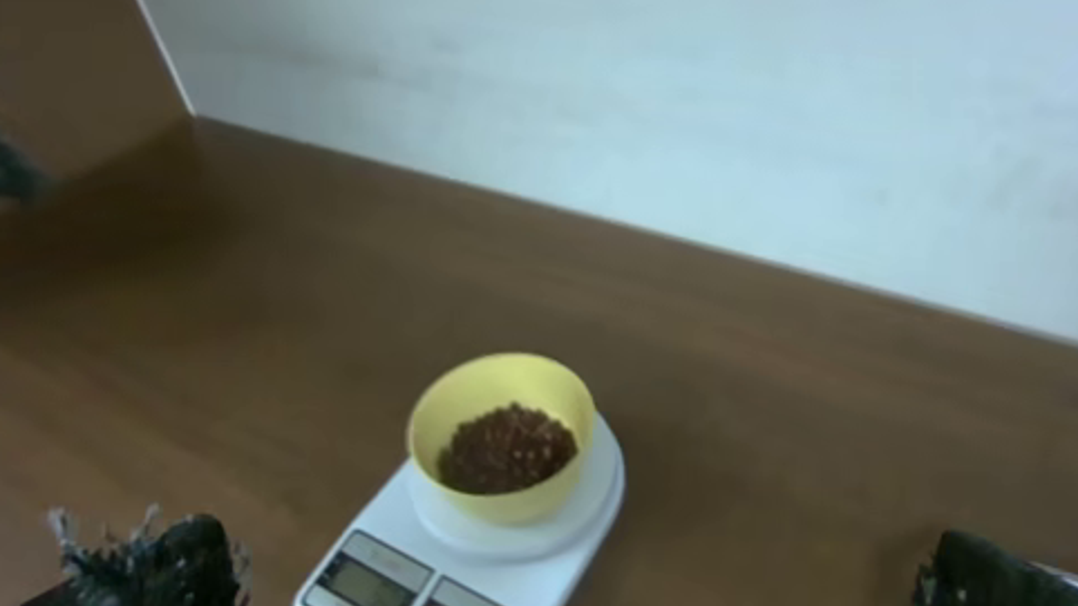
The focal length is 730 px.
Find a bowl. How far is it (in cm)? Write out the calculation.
Location: (495, 381)
Edges: (415, 410), (582, 459)
Apparent span = sqrt((582 - 415)^2 + (459 - 410)^2) = 174 px
Actual span: about 11.7 cm
Distance = focal length * actual span / apparent span = 730 * 11.7 / 174 = 49.1 cm
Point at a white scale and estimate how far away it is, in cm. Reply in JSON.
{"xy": [437, 593], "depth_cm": 44.7}
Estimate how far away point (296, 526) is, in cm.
51.5
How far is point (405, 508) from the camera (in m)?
0.494
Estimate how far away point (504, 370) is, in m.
0.516
